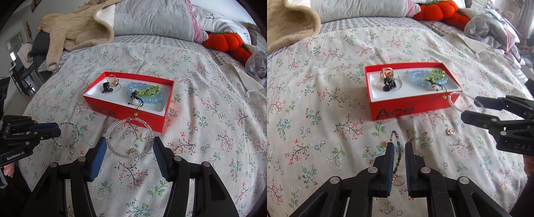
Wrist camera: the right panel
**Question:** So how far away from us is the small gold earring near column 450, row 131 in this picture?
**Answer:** Depth: 0.230 meters.

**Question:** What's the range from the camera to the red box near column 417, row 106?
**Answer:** 0.225 meters, roughly.

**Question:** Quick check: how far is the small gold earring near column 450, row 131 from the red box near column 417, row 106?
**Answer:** That's roughly 0.084 meters.

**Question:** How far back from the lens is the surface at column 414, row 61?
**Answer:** I'd say 0.343 meters.

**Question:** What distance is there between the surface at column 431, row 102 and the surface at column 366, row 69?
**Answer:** Straight line: 0.140 meters.

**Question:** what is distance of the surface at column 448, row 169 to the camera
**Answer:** About 0.182 meters from the camera.

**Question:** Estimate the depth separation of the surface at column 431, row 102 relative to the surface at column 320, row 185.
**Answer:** 0.085 meters behind.

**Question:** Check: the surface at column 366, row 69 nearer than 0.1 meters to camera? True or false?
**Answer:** False

